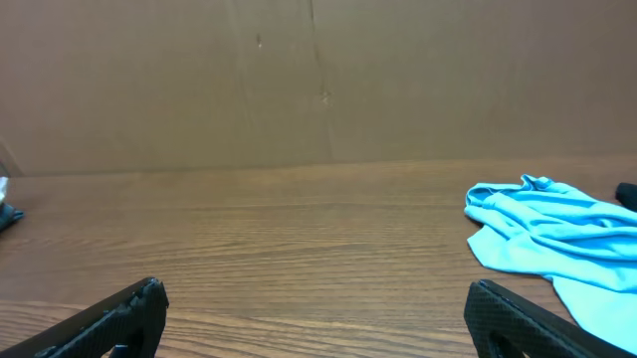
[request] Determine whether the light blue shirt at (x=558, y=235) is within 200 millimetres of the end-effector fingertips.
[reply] No.
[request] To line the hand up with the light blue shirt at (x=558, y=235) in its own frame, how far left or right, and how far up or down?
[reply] 262 millimetres to the right and 129 millimetres down.
